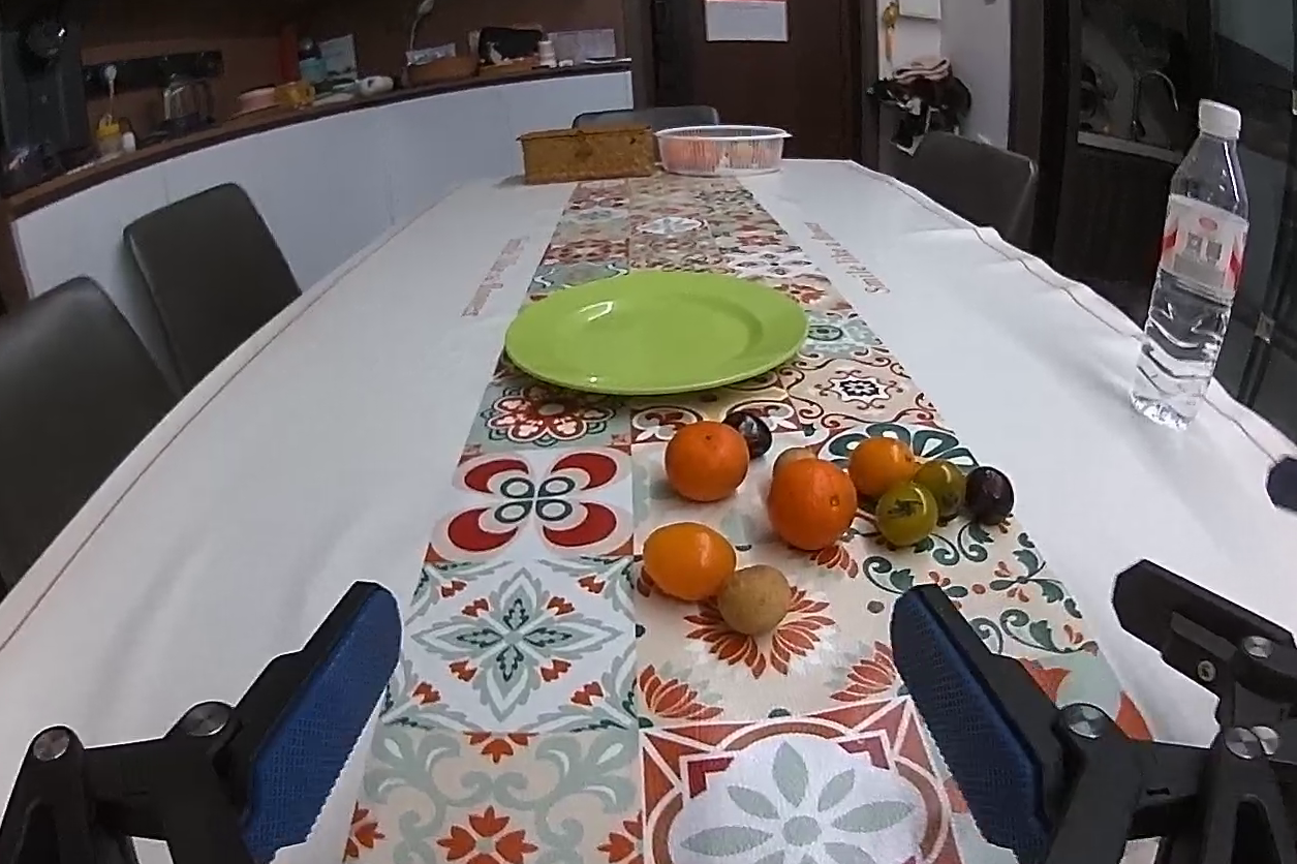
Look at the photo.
<question>How broad is the fruits at (x=808, y=499)?</question>
<answer>4.1 centimeters</answer>
<question>Estimate the camera's range to the green plate at (x=658, y=332).</question>
<answer>48.7 centimeters</answer>
